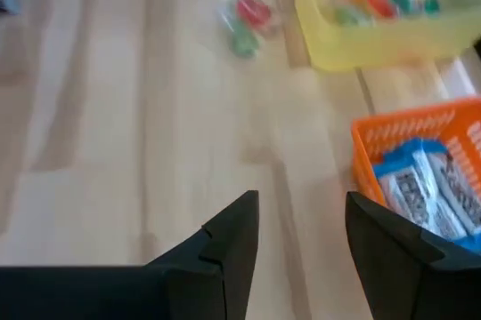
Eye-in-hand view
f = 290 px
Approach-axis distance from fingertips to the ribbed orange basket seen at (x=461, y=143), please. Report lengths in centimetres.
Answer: Approximately 13.3 centimeters.
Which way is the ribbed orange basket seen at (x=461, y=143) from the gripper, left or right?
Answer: Should be right.
